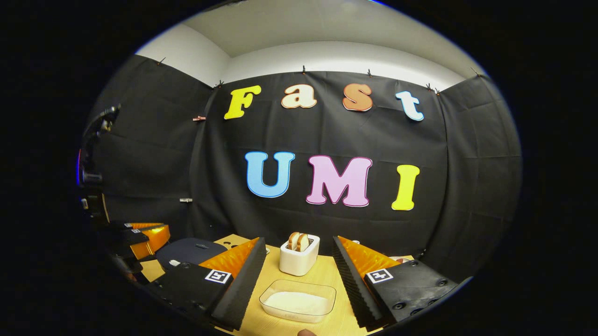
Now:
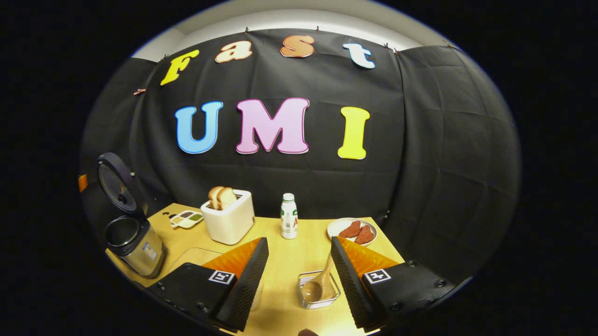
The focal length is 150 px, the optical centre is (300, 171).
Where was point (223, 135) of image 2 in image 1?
[294, 185]
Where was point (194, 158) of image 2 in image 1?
[264, 201]
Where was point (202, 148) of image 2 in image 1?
[274, 193]
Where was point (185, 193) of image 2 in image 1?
[248, 228]
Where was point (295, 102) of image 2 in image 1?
[360, 162]
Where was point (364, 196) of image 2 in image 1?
[407, 240]
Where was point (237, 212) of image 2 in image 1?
[311, 253]
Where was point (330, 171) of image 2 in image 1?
[383, 221]
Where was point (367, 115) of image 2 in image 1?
[417, 171]
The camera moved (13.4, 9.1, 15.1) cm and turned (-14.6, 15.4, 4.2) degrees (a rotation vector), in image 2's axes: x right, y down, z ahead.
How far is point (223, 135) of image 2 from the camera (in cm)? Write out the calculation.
Match in image 1: (294, 185)
Lens distortion: too large to triangulate
Depth by eye: about 68.0 cm
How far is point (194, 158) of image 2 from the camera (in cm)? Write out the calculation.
Match in image 1: (264, 201)
Lens distortion: too large to triangulate
Depth by eye: about 68.2 cm
